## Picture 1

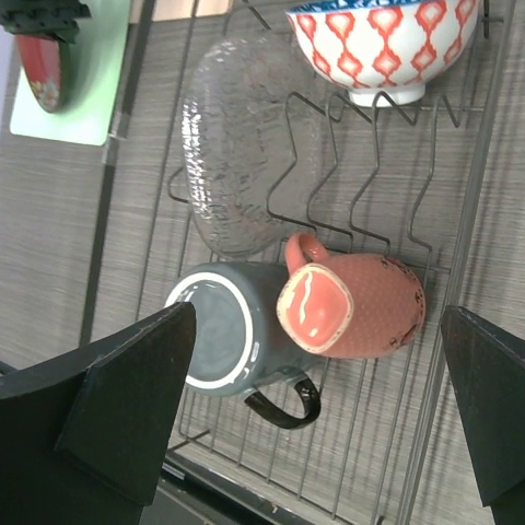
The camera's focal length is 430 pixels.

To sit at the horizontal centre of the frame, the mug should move left.
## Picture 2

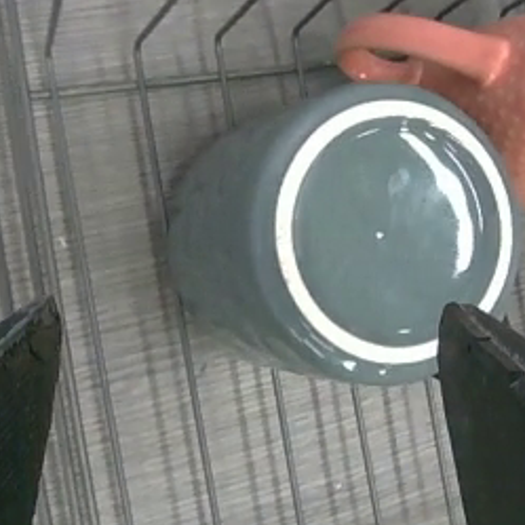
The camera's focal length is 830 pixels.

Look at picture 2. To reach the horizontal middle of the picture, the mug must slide left.
